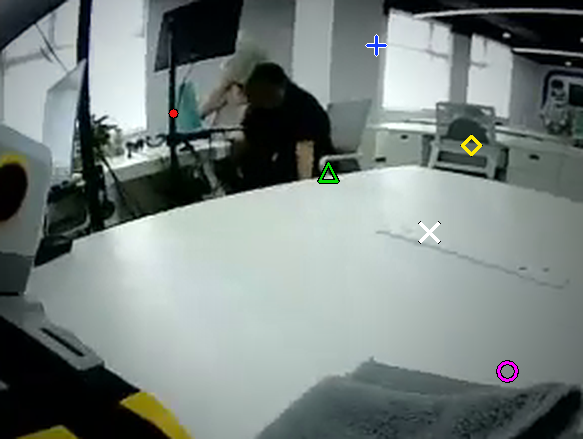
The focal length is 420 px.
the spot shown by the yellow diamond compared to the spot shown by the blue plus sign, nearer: The spot shown by the yellow diamond.
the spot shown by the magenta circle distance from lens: 0.28 metres.
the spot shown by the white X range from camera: 0.63 metres.
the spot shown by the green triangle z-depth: 2.30 metres.
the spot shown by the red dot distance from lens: 1.92 metres.
